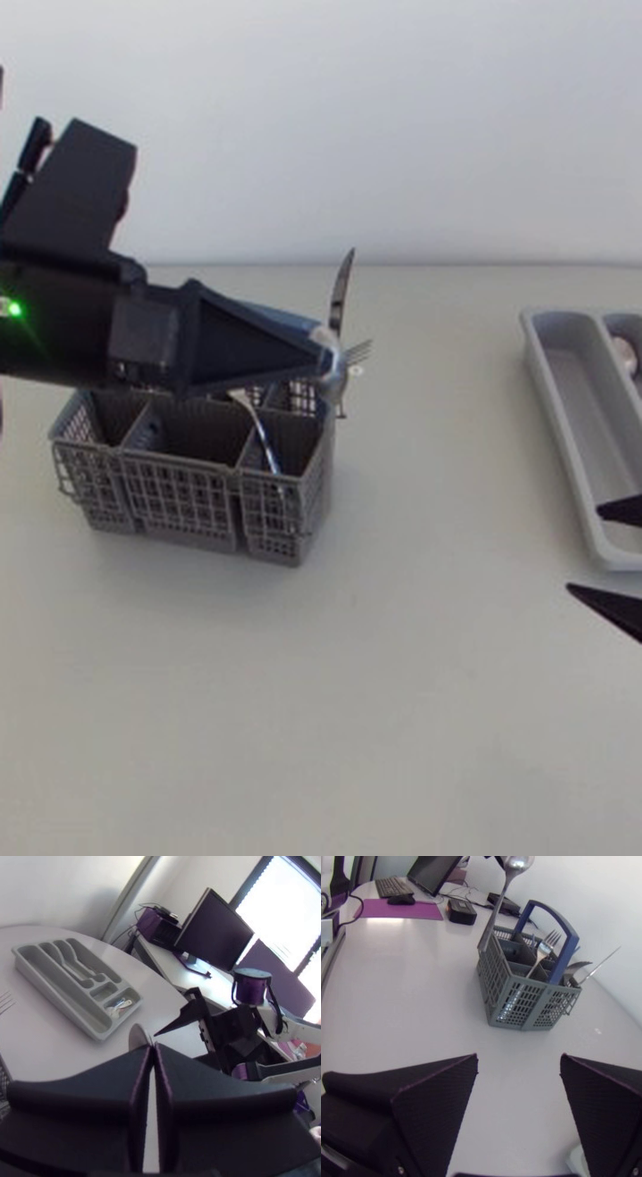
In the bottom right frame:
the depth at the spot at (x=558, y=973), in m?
The camera is 0.298 metres from the spot at (x=558, y=973).
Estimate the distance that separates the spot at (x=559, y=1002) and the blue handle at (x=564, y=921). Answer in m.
Roughly 0.148 metres.
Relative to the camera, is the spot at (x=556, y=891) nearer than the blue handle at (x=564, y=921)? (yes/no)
No
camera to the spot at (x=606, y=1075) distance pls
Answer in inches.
It's about 2.3 inches away.
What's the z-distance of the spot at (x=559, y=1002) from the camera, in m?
The depth is 0.352 metres.
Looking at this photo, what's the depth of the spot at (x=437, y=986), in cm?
It's roughly 41.8 centimetres from the lens.
